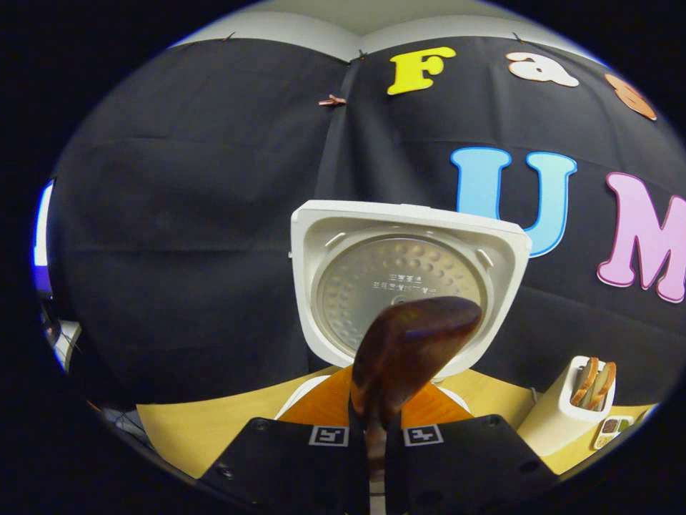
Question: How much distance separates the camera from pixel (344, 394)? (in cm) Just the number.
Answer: 9.6

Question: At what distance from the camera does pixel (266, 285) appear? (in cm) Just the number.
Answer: 86.4

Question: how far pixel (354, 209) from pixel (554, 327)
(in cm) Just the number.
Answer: 57.1

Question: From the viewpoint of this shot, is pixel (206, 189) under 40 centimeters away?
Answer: no

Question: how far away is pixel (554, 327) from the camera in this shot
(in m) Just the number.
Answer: 0.350

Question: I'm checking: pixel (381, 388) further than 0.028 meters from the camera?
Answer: yes

